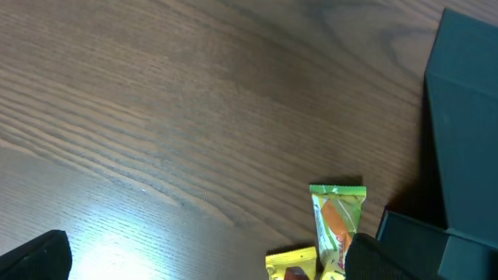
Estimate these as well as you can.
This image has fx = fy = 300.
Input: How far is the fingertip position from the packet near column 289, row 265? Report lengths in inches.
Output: 10.0
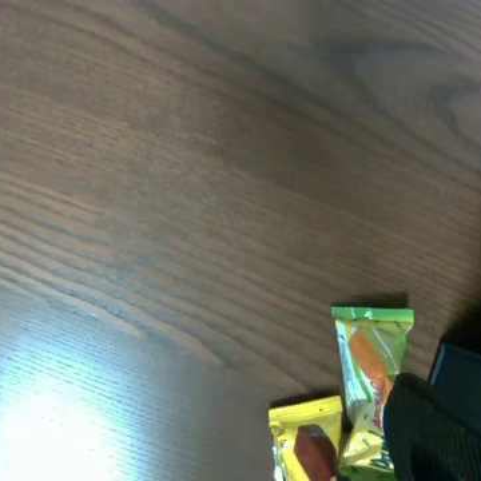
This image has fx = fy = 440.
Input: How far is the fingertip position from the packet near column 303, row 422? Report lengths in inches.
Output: 10.1
